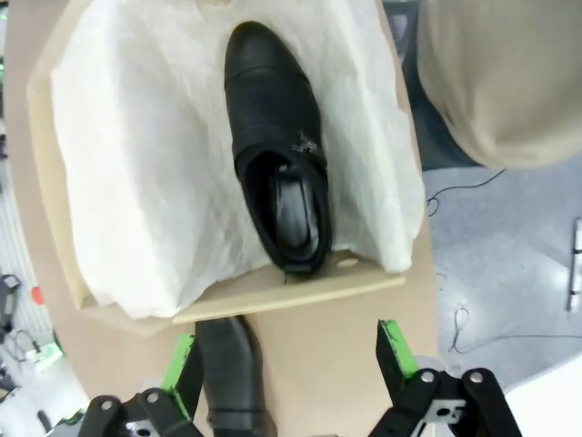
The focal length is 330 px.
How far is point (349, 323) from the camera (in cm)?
39.6
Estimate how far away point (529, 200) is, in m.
1.176
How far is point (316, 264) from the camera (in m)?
0.303
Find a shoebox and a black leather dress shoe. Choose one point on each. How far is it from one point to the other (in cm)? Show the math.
Shoebox: pixel (261, 290), depth ≈ 30.3 cm
Black leather dress shoe: pixel (274, 111), depth ≈ 28.4 cm
Offset in the image plane ≈ 16.3 cm
Depth offset = 30.3 − 28.4 = 1.9 cm
Distance = √(offset in the image plane² + depth offset²) = √(16.3² + 1.9²) = 16.4 cm
